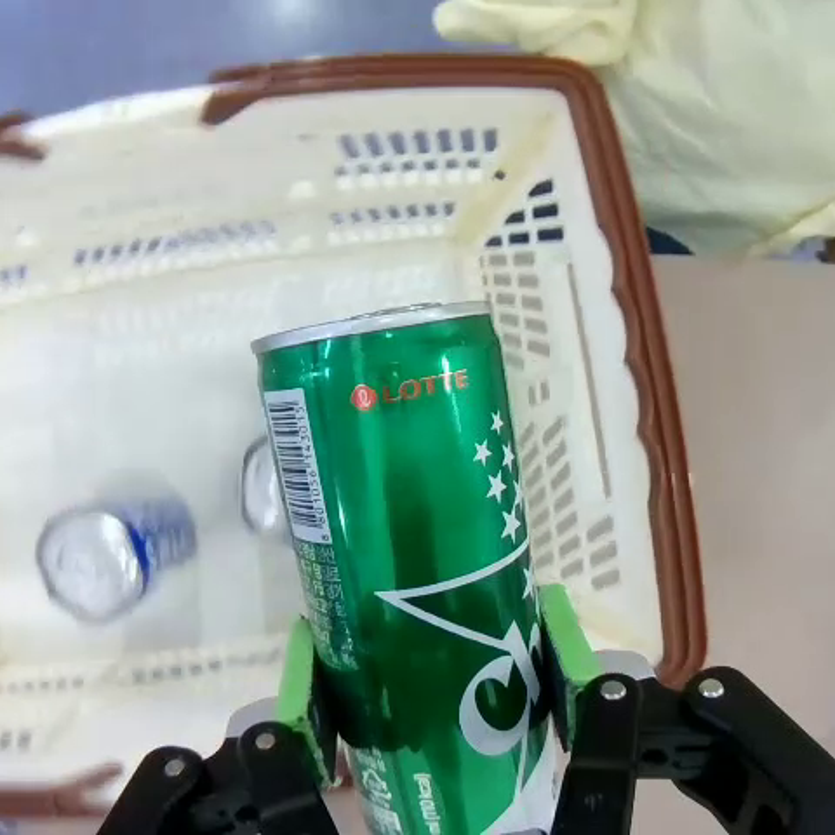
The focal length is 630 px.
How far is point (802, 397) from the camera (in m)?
0.466
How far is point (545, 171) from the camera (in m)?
0.267
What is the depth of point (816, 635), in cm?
45.4
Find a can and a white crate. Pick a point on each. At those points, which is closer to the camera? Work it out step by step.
Can: at (385, 404), depth ~ 10.6 cm
White crate: at (60, 308), depth ~ 37.0 cm
Compare the depths: 10.6 < 37.0
Answer: can
